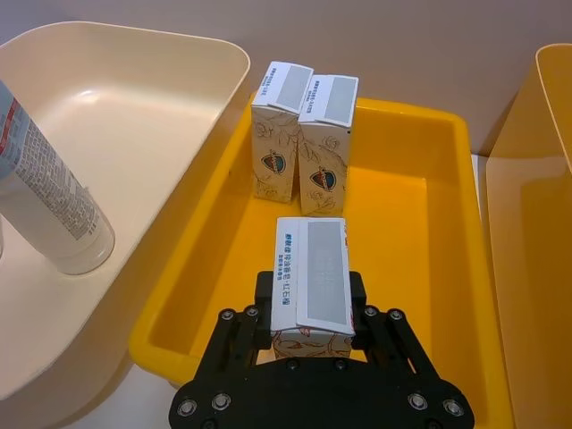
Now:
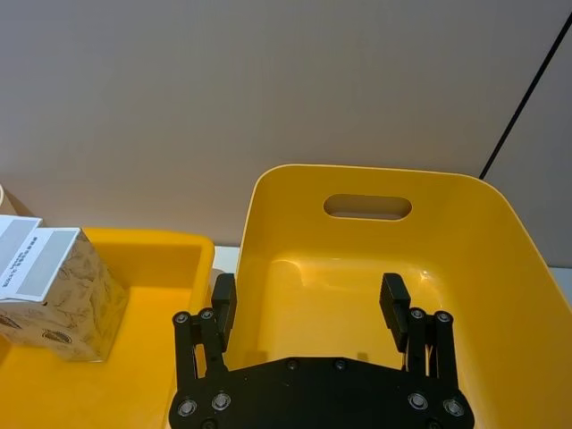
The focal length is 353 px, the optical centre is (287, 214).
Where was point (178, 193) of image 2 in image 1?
[410, 77]
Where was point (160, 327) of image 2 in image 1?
[383, 203]
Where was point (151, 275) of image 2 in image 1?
[375, 154]
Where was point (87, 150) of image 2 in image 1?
[341, 17]
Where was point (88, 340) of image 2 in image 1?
[343, 191]
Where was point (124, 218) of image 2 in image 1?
hidden
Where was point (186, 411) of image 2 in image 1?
on the gripper
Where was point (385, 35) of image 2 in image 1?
out of view
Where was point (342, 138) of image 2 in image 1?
out of view
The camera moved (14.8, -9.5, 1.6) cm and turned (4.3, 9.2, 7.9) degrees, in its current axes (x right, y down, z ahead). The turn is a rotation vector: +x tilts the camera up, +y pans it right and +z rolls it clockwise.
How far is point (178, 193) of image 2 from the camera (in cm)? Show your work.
Match in image 1: (410, 77)
Lens distortion: small
Corrected for the turn = (410, 77) rotated by (-4.3, -9.2, -7.9) degrees = (330, 100)
Parallax in x = 330 - 178 = 152 px
Pixels from centre = 330 - 287 = 43 px
Depth = (focal length × move right - pixels from centre × move ahead) / parallax = (353 × 14.8 - 43 × 1.6) / 152 = (5224.4 - 68.8) / 152 = 5155.6 / 152 = 33.9 cm
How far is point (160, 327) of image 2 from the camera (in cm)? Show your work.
Match in image 1: (383, 203)
Lens distortion: small
Corrected for the turn = (383, 203) rotated by (-4.3, -9.2, -7.9) degrees = (324, 221)
Parallax in x = 324 - 160 = 164 px
Pixels from centre = 324 - 287 = 37 px
Depth = (focal length × move right - pixels from centre × move ahead) / parallax = (353 × 14.8 - 37 × 1.6) / 164 = (5224.4 - 59.2) / 164 = 5165.2 / 164 = 31.5 cm
